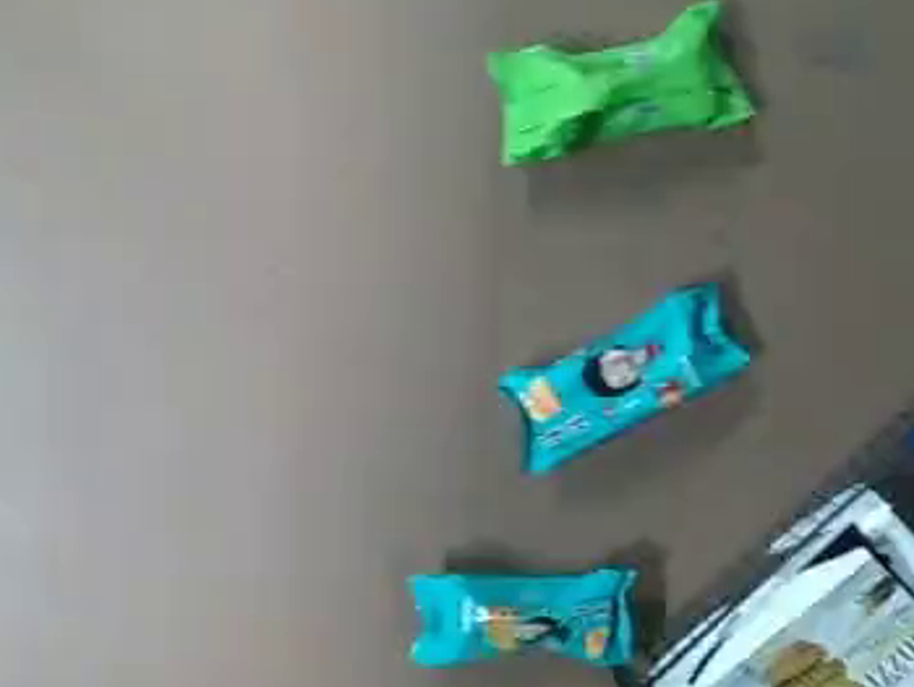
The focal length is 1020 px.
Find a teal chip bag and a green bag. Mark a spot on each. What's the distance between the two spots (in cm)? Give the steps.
Teal chip bag: pixel (476, 615), depth ≈ 54.5 cm
Green bag: pixel (570, 100), depth ≈ 48.8 cm
Gap in the image plane ≈ 25.9 cm
Depth gap = 54.5 - 48.8 = 5.7 cm
Total distance = sqrt(gap in the image plane^2 + depth gap^2) = sqrt(25.9^2 + 5.7^2) = 26.5 cm
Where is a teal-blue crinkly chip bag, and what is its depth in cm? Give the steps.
Pixel: (675, 348)
Edge pixels: (526, 422), (722, 328)
Apparent span = sqrt((722 - 526)^2 + (422 - 328)^2) = 217 px
Physical span ≈ 11.3 cm
Depth = focal length * physical span / apparent span = 1020 * 11.3 / 217 = 53.1 cm
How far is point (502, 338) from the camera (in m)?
0.554
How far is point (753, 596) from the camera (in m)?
0.533
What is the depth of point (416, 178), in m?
0.537
